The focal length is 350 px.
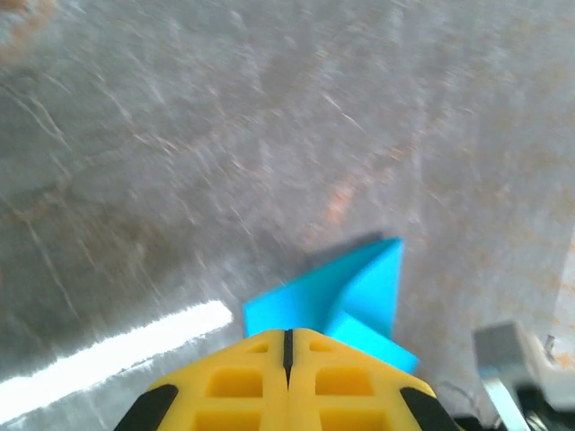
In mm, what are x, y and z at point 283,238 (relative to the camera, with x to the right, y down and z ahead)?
(0, 8, 130)

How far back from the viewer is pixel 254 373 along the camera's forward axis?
71mm

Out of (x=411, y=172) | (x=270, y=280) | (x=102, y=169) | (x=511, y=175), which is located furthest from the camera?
(x=511, y=175)

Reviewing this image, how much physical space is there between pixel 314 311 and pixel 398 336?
0.367 feet

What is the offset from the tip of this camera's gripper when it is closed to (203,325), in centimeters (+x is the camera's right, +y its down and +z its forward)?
(-2.7, 0.1, 2.2)

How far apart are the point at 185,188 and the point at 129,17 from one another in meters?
0.04

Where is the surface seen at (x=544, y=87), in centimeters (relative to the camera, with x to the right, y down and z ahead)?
(21.8, -10.8, 29.2)

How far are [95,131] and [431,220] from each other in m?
0.18

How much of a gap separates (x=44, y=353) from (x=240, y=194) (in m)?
0.07

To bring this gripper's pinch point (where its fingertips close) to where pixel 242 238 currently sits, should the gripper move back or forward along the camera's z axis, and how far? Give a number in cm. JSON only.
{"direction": "forward", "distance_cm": 2.4}

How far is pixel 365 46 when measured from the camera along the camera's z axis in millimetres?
137

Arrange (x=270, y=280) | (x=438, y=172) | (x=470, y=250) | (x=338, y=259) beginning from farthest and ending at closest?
(x=470, y=250), (x=438, y=172), (x=338, y=259), (x=270, y=280)

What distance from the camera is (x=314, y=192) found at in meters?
0.14

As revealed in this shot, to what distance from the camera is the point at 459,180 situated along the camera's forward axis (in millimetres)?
221

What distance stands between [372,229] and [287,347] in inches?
3.98

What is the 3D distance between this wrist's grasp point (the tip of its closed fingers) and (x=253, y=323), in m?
0.04

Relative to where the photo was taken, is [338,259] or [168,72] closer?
[168,72]

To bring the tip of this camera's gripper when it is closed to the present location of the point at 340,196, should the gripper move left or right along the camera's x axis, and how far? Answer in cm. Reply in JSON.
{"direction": "right", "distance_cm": 2.2}

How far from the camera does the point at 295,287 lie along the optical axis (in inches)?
5.35

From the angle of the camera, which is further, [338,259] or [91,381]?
[338,259]

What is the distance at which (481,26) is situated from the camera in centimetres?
19.6

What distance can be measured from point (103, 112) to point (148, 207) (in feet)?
0.09

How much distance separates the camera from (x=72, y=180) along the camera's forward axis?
0.08 m

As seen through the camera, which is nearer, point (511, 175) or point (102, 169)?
point (102, 169)

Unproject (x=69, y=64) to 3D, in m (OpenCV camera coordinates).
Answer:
(-0.046, -0.033, 0.076)

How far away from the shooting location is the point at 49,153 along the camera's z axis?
7.7 centimetres

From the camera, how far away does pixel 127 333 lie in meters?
0.10
